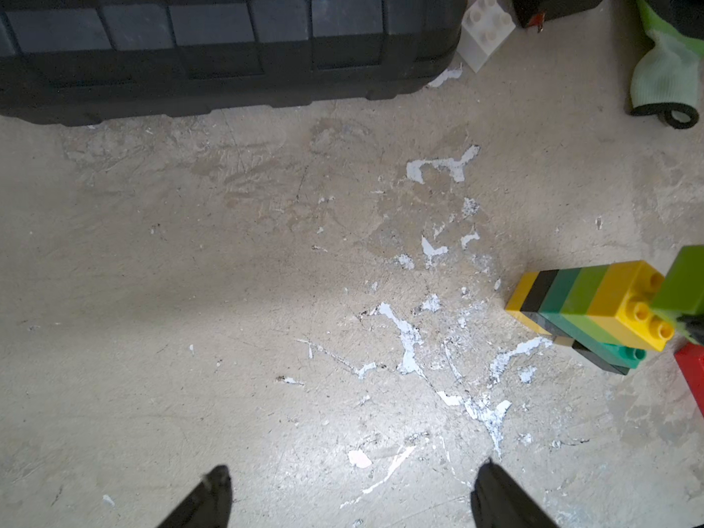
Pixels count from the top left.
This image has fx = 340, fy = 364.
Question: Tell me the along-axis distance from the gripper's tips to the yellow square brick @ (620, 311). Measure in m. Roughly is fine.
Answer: 0.08

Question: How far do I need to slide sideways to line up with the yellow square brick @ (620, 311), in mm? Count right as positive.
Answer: 127

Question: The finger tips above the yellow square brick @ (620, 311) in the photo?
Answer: no

